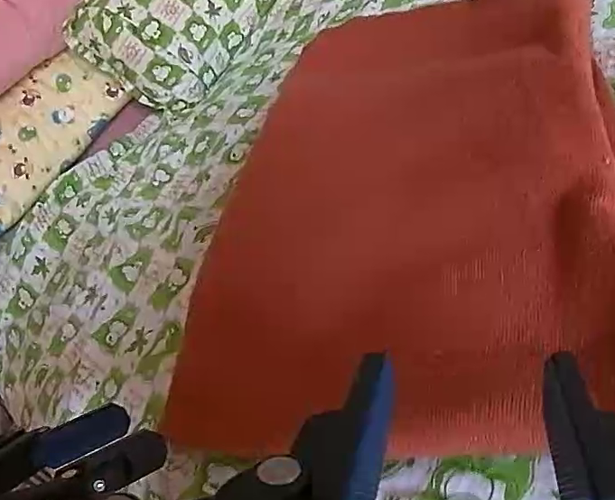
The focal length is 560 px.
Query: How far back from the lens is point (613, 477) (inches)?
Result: approximately 2.8 inches
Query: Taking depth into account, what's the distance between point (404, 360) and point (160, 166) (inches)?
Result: approximately 17.5 inches
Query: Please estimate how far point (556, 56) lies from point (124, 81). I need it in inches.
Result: approximately 23.5 inches
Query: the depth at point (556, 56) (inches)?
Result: approximately 8.7 inches
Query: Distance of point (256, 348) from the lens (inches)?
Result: approximately 9.4 inches
